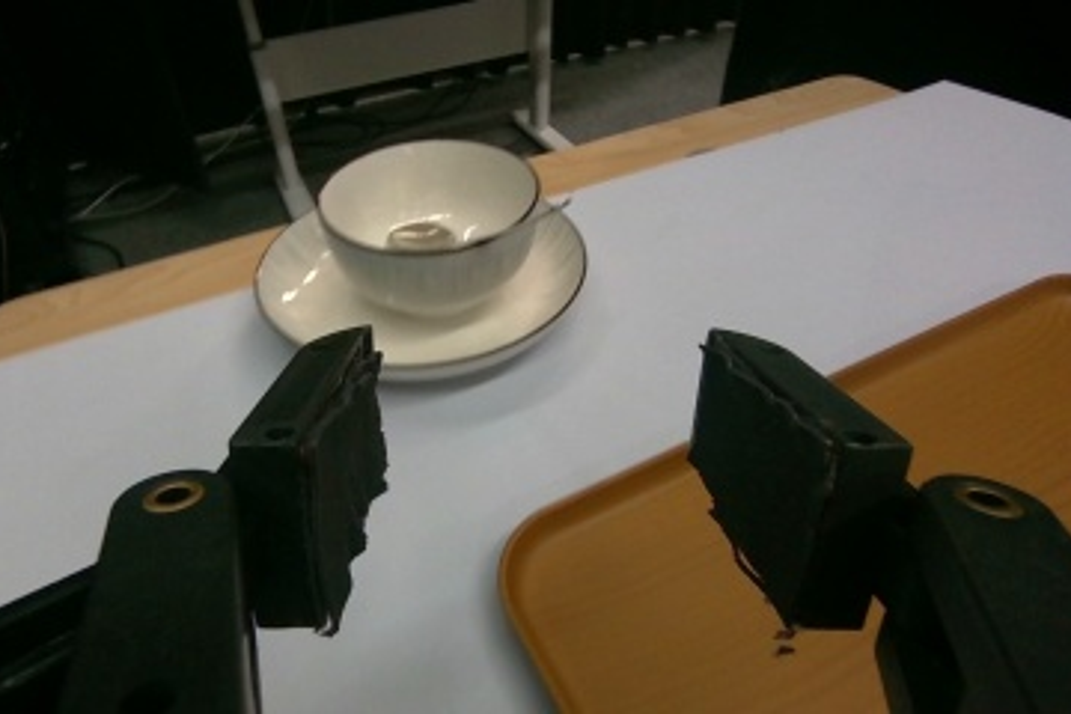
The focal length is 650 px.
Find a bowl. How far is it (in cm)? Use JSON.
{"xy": [429, 209], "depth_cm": 37.8}
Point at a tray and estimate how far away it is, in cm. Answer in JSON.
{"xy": [647, 626], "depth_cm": 23.1}
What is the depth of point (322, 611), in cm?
7.8
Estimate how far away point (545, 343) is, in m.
0.350
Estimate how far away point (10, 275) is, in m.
1.242
